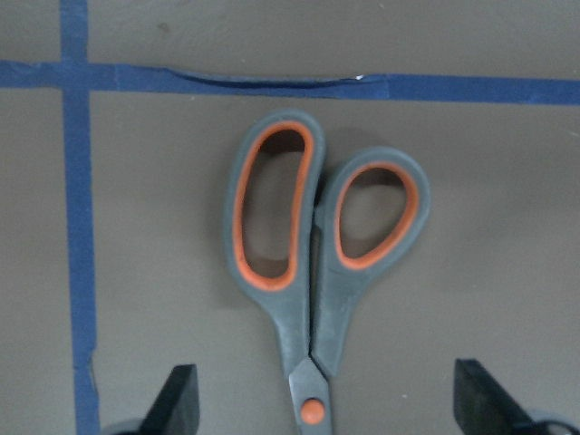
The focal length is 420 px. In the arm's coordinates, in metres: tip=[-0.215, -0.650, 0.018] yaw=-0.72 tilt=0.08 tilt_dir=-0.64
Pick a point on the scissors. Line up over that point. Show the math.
Scissors: at (311, 343)
Where the gripper would land: (317, 354)
Gap right in the picture ≈ -0.002 m
Gap up in the picture ≈ 0.004 m
Picture right, in the arm's axes = (cos(yaw), sin(yaw)) = (cos(-0.72), sin(-0.72)) = (0.752, -0.659)
Picture up, in the arm's axes = (-sin(yaw), cos(yaw)) = (0.659, 0.752)
Move = gap right × picture right + gap up × picture up = -0.002 × (0.752, -0.659) + 0.004 × (0.659, 0.752) = (0.001, 0.004) m
Goal = tip + move = (-0.215, -0.650) + (0.001, 0.004) = (-0.214, -0.646) m
Length of the move = √(0.001² + 0.004²) = 0.004 m
Lined up before the move (within 0.02 m)? 0.004 < 0.02, so yes
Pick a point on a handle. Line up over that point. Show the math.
Handle: at (283, 294)
Where the gripper would land: (317, 354)
Gap right in the picture ≈ -0.013 m
Gap up in the picture ≈ 0.027 m
Picture right, in the arm's axes = (cos(yaw), sin(yaw)) = (cos(-0.72), sin(-0.72)) = (0.752, -0.659)
Picture up, in the arm's axes = (-sin(yaw), cos(yaw)) = (0.659, 0.752)
Move = gap right × picture right + gap up × picture up = -0.013 × (0.752, -0.659) + 0.027 × (0.659, 0.752) = (0.008, 0.029) m
Goal = tip + move = (-0.215, -0.650) + (0.008, 0.029) = (-0.207, -0.621) m
Length of the move = √(0.008² + 0.029²) = 0.030 m
Lined up before the move (within 0.02 m)? 0.030 ≥ 0.02, so no
